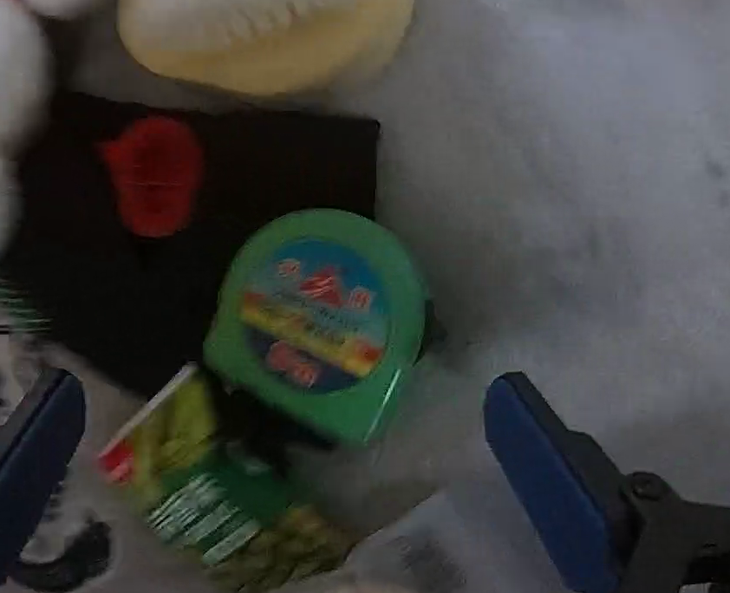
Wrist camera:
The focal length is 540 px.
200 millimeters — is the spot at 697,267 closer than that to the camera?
yes
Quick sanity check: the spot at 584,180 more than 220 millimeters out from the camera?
no
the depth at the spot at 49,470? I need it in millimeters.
about 86 millimeters
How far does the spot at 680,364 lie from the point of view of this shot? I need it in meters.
about 0.116 meters
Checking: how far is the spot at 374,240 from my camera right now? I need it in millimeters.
about 125 millimeters
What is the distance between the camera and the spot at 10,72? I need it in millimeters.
about 130 millimeters
